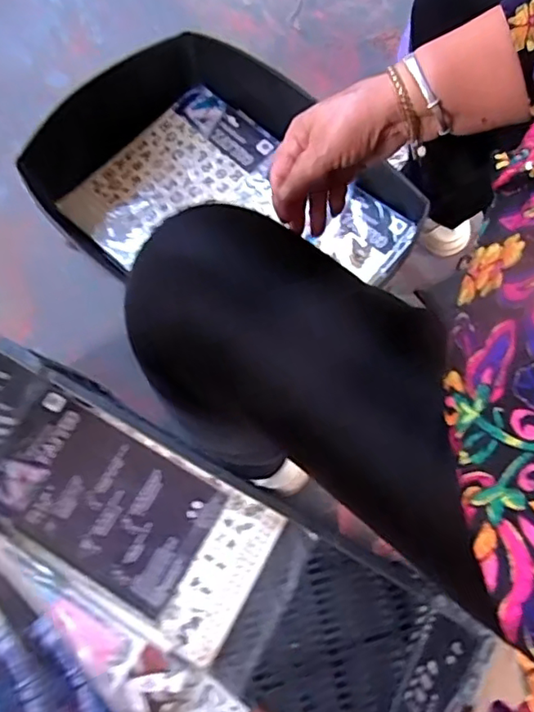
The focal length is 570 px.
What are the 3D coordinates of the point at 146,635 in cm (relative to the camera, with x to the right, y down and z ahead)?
(-12.7, 31.1, 73.6)

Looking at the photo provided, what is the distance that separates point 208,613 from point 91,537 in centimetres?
17.2

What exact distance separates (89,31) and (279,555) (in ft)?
3.040

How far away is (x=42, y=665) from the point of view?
310 mm

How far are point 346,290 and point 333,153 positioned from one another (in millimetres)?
101

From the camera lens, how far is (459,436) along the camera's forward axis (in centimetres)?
26.3

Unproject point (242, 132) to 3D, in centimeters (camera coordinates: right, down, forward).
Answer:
(-2.9, -33.8, 81.2)

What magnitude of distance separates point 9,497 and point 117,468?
132 millimetres

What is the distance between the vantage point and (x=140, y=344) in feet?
1.345

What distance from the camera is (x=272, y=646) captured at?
0.742 m

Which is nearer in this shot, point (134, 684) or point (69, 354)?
point (134, 684)

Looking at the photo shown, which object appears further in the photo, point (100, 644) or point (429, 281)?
point (429, 281)

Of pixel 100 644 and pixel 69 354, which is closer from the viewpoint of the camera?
pixel 100 644

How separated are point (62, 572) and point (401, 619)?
411 mm

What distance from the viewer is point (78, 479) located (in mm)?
797

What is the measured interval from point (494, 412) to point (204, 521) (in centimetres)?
57.9

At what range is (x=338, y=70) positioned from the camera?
3.024 ft

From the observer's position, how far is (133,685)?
0.721 meters

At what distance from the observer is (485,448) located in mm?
242

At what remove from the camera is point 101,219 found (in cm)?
80.4

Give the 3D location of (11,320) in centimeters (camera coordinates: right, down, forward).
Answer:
(-35.8, -6.6, 88.2)
